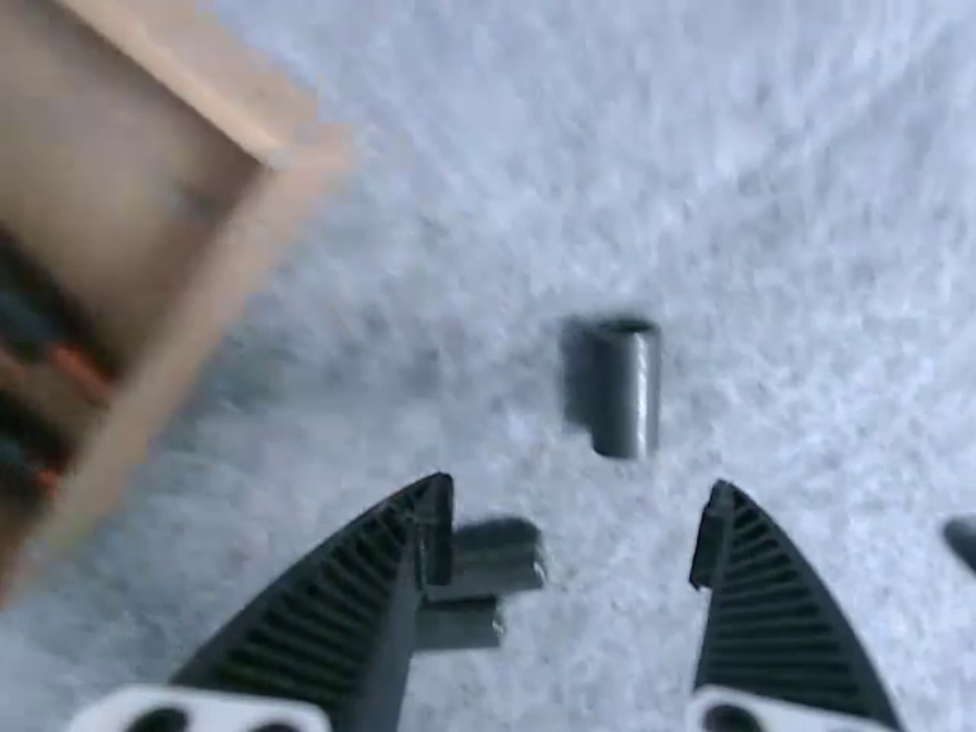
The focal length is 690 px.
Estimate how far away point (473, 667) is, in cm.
22.2
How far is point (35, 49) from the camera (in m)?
0.163
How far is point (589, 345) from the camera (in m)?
0.180
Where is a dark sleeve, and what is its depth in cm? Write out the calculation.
Position in the image: (619, 385)
Edge pixels: (625, 317), (625, 459)
Span in pixels = 459 - 317 = 142 px
True span ≈ 3.7 cm
Distance from the camera = focal length × true span / span in pixels = 690 × 3.7 / 142 = 18.0 cm
